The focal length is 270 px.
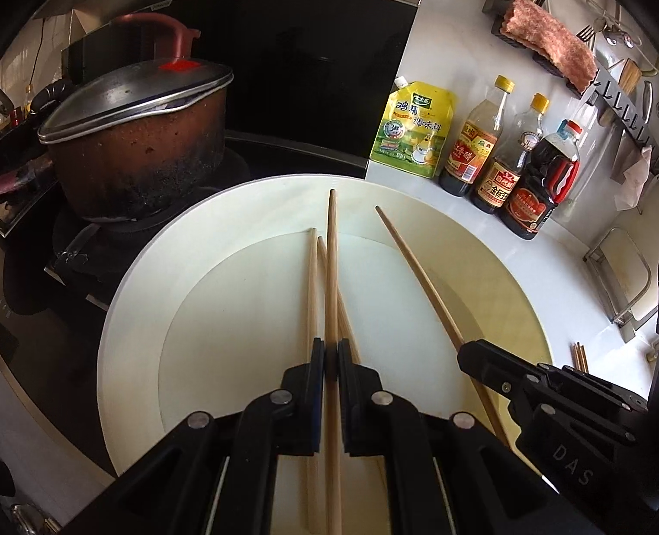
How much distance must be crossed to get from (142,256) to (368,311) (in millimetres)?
164

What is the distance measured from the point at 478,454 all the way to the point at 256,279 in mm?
184

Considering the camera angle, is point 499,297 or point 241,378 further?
point 499,297

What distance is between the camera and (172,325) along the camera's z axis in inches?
6.28

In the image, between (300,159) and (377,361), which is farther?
(300,159)

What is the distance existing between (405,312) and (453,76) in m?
0.429

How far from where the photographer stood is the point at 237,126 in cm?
41.2

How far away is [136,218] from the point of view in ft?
0.565

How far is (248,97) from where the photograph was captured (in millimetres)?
370

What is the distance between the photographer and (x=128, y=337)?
0.109 m

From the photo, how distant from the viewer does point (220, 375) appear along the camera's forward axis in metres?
0.147

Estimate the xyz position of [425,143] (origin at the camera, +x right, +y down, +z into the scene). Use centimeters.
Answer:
(17.1, -22.4, 41.7)

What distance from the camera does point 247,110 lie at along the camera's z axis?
388 millimetres

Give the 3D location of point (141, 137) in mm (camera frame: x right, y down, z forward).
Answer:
(-125, -88, 128)

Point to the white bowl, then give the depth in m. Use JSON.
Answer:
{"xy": [128, 301], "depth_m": 0.113}

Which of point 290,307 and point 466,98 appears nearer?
point 290,307

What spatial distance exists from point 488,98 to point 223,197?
433mm

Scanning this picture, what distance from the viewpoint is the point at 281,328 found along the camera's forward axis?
0.583ft
